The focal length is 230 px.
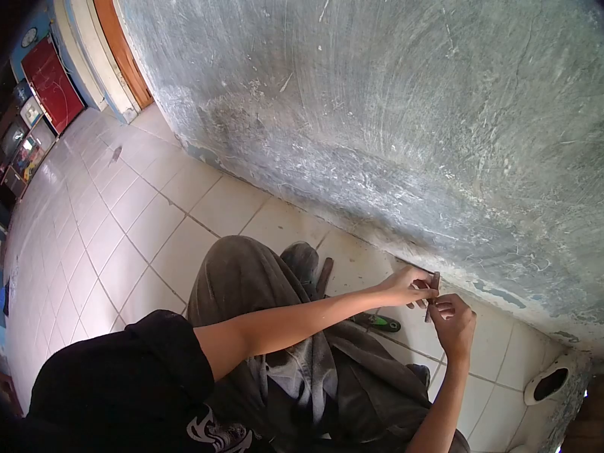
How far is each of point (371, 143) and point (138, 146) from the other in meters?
1.180

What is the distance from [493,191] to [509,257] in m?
0.169

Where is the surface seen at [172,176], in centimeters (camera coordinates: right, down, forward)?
(-49.3, -18.7, 77.4)

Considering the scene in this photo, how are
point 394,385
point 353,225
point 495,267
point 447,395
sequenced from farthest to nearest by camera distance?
point 353,225
point 495,267
point 394,385
point 447,395

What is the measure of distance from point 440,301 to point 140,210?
3.116 ft

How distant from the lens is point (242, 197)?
0.683 m

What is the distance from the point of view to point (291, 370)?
0.309 meters

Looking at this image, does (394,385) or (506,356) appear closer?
(394,385)

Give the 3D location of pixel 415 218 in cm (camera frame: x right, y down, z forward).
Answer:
(21.0, -1.5, 39.6)

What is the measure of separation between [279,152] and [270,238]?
0.755 ft

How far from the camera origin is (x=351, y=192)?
45.2cm

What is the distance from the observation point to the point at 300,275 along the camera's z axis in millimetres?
441

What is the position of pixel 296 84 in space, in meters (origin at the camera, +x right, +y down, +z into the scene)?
(-0.013, -0.212, 0.303)

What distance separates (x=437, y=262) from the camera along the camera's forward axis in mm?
460

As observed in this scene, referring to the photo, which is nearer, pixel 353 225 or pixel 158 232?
pixel 353 225

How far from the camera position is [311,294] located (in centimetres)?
45.5

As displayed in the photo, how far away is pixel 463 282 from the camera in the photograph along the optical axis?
1.497 ft

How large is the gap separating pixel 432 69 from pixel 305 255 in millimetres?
381

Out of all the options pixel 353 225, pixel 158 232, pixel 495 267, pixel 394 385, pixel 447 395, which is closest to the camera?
pixel 447 395

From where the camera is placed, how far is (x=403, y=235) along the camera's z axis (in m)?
0.466

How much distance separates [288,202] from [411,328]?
1.517 feet

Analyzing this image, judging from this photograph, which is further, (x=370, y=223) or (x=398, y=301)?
(x=370, y=223)

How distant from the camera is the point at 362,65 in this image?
22.1 cm
